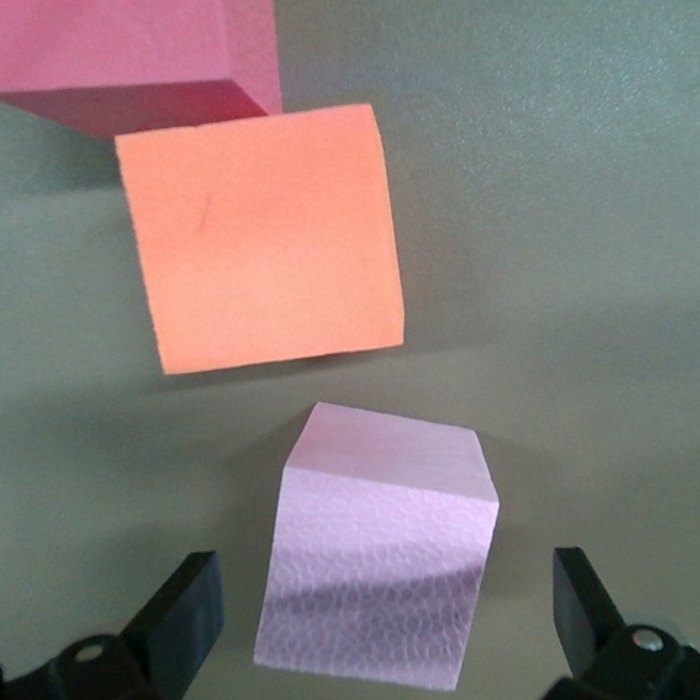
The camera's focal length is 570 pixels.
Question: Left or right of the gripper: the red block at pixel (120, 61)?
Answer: left

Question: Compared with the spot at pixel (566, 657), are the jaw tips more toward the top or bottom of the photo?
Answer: top

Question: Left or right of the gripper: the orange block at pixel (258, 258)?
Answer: left

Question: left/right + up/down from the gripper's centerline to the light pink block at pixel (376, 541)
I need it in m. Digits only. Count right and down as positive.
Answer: -0.003, -0.010

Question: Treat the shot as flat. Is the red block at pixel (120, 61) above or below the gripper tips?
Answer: above

